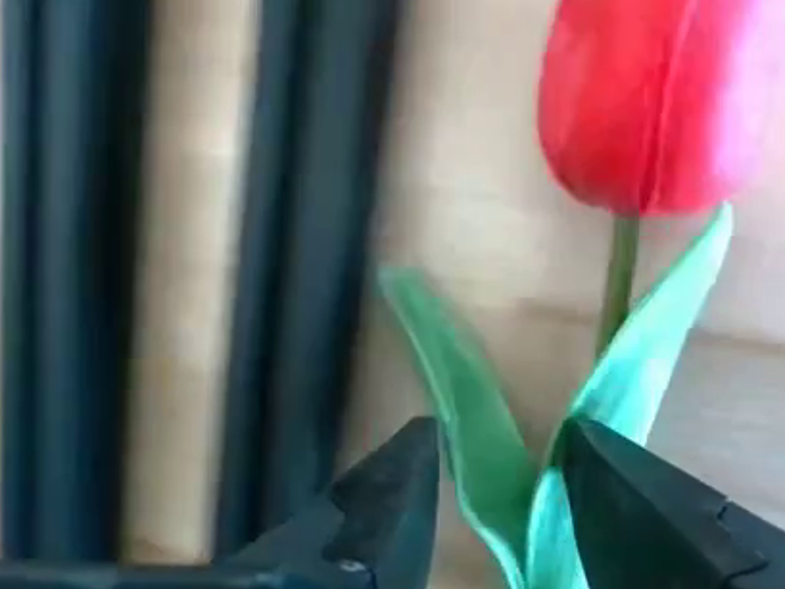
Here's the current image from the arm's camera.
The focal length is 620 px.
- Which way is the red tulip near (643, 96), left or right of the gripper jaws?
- right
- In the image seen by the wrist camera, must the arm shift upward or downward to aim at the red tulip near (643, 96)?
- up
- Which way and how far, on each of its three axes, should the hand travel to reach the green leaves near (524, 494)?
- 6 mm right, 6 mm down and 4 mm back
